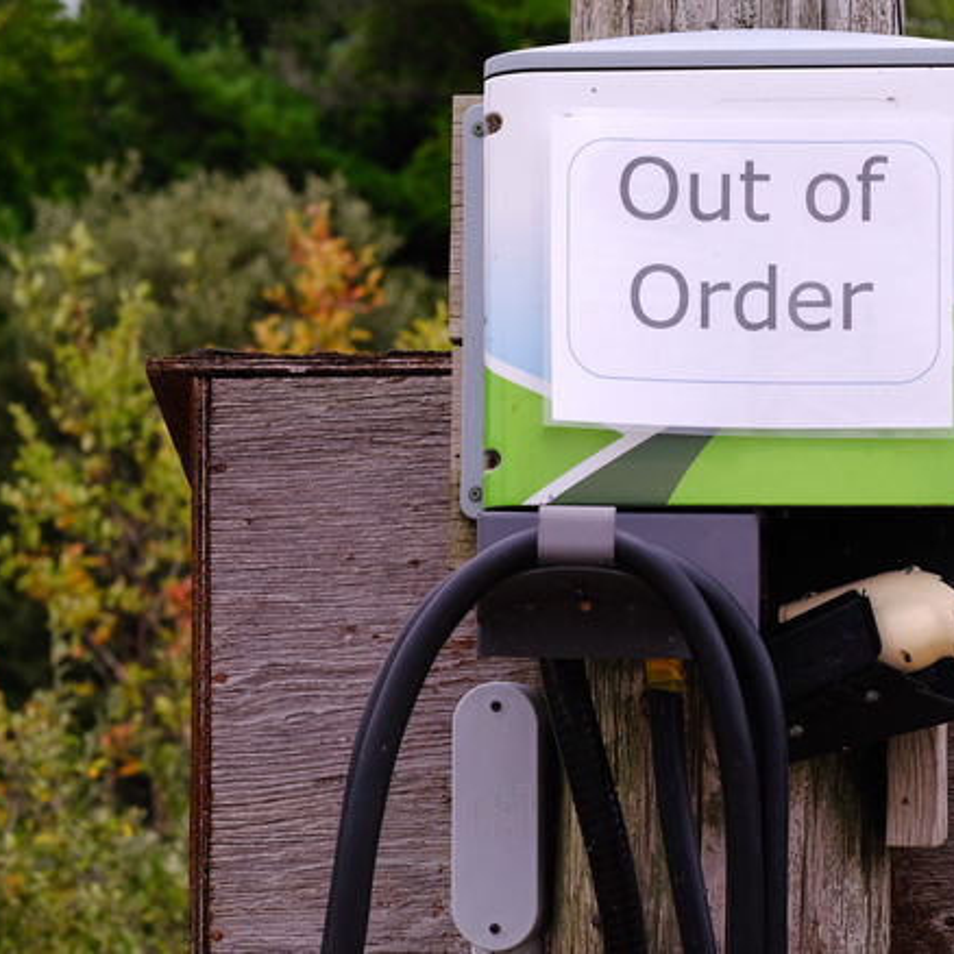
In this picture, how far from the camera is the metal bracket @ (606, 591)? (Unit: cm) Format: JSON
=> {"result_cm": 196.9}
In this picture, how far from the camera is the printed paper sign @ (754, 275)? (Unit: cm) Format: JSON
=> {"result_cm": 197.7}
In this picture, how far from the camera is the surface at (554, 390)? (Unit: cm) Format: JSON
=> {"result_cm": 198.3}
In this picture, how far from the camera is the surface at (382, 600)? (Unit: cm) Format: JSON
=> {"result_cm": 243.4}
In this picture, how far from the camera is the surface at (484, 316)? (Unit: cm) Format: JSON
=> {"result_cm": 201.9}
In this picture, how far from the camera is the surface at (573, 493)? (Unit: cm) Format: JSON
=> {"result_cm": 198.3}
